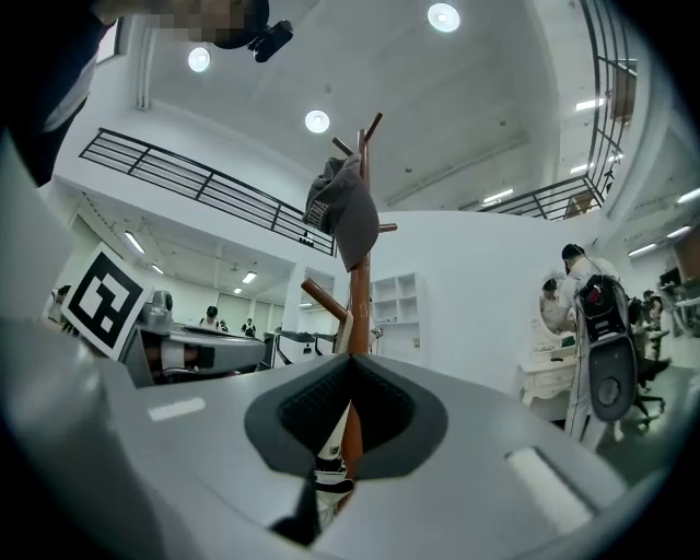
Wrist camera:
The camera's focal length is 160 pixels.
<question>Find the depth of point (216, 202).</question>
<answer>2.34 m</answer>
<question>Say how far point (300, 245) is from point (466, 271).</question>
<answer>2.79 m</answer>
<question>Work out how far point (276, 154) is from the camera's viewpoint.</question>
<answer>3.38 m</answer>
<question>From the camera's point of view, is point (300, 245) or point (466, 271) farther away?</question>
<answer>point (300, 245)</answer>
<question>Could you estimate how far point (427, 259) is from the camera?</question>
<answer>2.10 m</answer>
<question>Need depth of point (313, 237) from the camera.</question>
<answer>4.04 m</answer>
